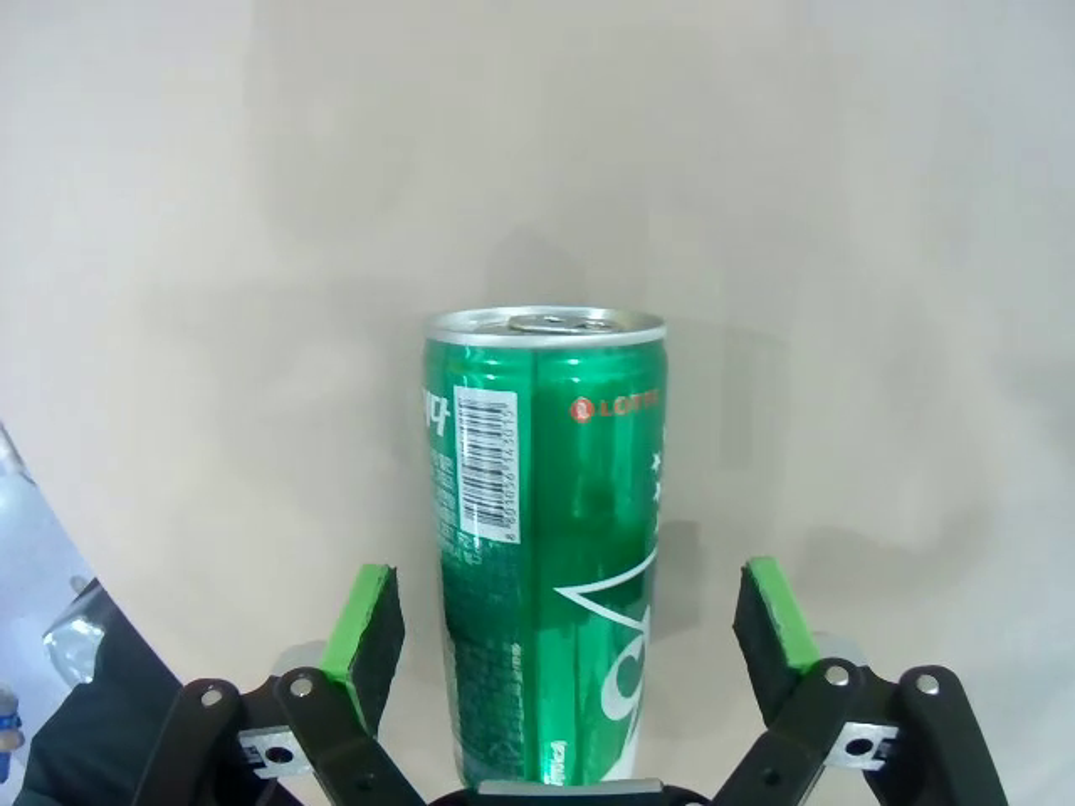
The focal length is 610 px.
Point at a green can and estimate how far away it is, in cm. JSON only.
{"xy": [546, 556], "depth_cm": 11.0}
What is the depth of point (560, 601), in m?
0.11
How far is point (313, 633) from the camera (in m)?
0.18
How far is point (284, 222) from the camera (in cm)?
14.9
